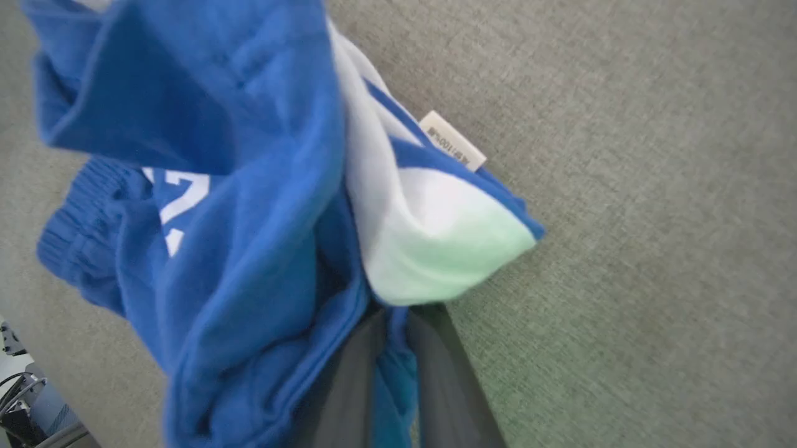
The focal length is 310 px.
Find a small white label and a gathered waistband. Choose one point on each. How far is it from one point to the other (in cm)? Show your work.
Small white label: pixel (452, 140), depth ≈ 12.5 cm
Gathered waistband: pixel (75, 230), depth ≈ 10.7 cm
Offset in the image plane ≈ 14.5 cm
Depth offset = 12.5 - 10.7 = 1.8 cm
Total distance = sqrt(offset in the image plane^2 + depth offset^2) = sqrt(14.5^2 + 1.8^2) = 14.6 cm
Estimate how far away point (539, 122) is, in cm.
12.7
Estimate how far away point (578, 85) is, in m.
0.128
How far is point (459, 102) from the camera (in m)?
0.134
